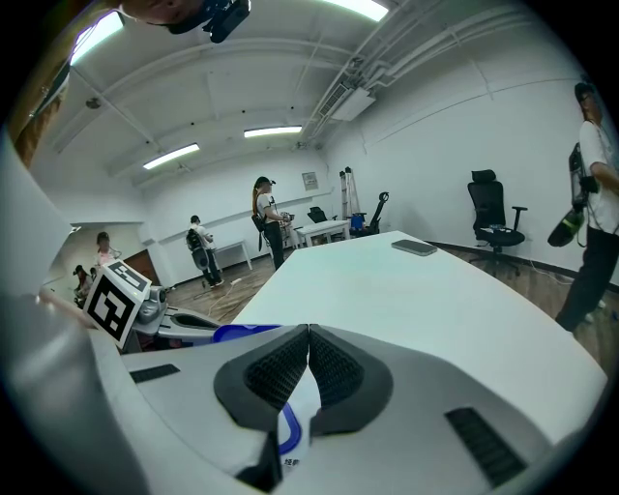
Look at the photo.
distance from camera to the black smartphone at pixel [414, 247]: 45 cm
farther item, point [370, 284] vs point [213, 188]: point [213, 188]
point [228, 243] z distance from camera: 384 cm
